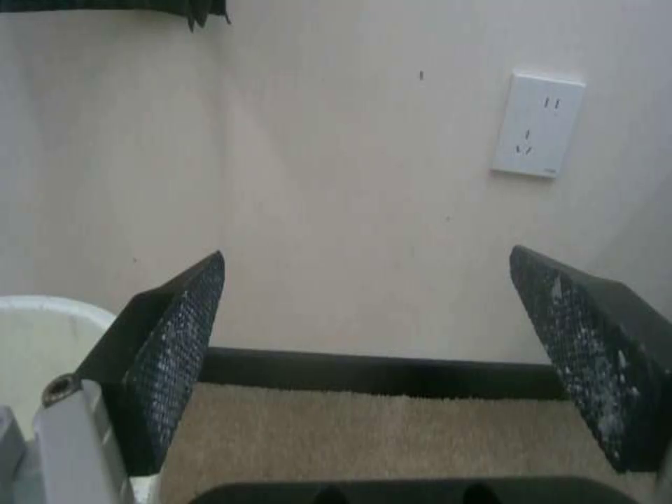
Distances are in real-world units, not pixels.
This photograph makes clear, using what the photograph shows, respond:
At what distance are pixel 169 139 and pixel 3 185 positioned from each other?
22.6 centimetres

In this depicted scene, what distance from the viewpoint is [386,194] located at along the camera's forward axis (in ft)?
1.457

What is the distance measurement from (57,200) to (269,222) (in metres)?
0.280

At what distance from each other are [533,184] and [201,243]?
45.2 centimetres

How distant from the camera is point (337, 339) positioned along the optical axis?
0.548 m

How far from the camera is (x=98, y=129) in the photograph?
41.4cm

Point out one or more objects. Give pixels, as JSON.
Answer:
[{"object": "trash bin", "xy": [49, 328]}]

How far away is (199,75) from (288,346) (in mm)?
323

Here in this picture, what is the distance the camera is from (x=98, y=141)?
1.377 feet

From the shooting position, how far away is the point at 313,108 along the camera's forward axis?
402mm

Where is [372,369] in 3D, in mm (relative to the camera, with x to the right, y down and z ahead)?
(58, 148, 568)

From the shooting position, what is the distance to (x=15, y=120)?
0.406 m

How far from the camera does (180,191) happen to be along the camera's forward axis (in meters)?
0.448

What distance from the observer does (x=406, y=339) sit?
55.0 cm

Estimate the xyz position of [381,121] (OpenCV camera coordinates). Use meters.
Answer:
(0.052, -0.117, 0.406)
